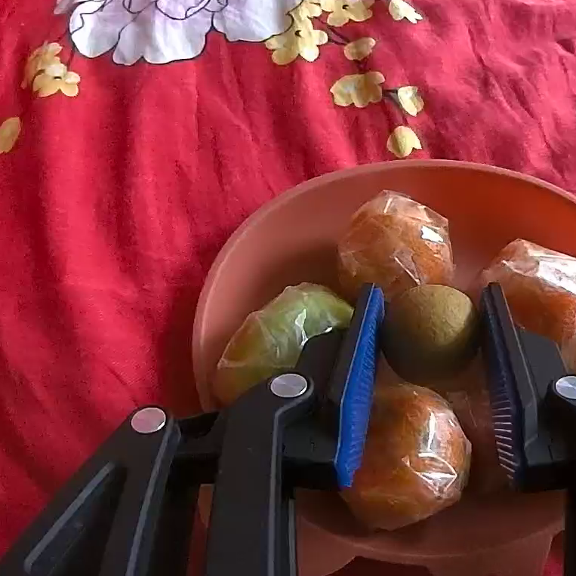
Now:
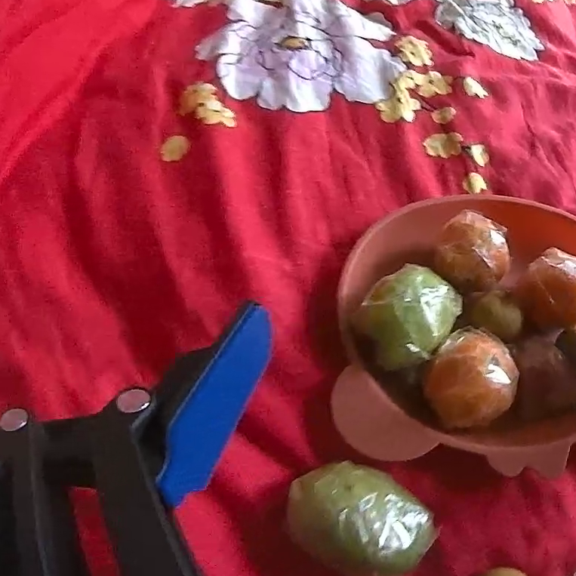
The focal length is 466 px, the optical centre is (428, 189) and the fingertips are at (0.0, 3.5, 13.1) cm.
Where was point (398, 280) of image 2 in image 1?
[270, 321]
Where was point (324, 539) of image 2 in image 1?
out of view
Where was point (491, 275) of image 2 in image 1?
[419, 298]
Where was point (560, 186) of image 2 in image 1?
[525, 137]
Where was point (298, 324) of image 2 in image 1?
[144, 382]
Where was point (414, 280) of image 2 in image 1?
[293, 320]
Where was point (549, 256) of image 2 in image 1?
[513, 256]
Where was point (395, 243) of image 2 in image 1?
[282, 243]
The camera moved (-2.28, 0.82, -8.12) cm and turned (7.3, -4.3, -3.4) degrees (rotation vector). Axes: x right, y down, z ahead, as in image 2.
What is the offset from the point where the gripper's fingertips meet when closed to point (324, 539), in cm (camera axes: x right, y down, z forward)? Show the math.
In image 1: out of view, so can't triangulate
Depth by eye ≈ 12.2 cm
Right of the camera ≈ -3.5 cm
Down from the camera ≈ 11.9 cm
From the fingertips = (right, down, depth) - fingertips = (-3.5, 11.9, 12.2) - (0.0, 3.5, 13.1) = (-3.5, 8.4, -0.9) cm
Between the fingers? no
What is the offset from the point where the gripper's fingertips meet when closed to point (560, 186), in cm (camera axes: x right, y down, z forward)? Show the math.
In image 1: (525, 137)
Lens distortion: small
Corrected for the turn = (525, 137) rotated by (-7.3, 4.3, 3.4) degrees = (563, 203)
Shift in y = 203 - 186 = 17 px
Pixels from centre = 203 - 189 = 14 px
Depth = (focal length · move down - pixels from centre · move ahead) / shift = (466 · 0.82 - 14 · (-8.12)) / 17 = (382.12 - (-113.68)) / 17 = 495.8 / 17 = 29.2 cm
Right of the camera ≈ 8.5 cm
Down from the camera ≈ -0.2 cm
From the fingertips = (right, down, depth) - fingertips = (8.5, -0.2, 29.2) - (0.0, 3.5, 13.1) = (8.5, -3.7, 16.1) cm
Between the fingers? no
